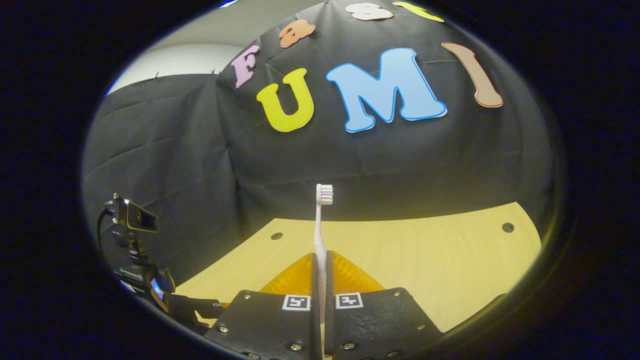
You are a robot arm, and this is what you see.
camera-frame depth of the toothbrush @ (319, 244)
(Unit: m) 0.139 metres
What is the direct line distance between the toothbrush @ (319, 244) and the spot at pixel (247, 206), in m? 1.039 metres
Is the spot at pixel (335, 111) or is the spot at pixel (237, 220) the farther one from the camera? The spot at pixel (237, 220)
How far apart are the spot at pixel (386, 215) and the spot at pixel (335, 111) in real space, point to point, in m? 0.469 metres
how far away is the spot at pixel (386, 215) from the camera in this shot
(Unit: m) 0.549 metres
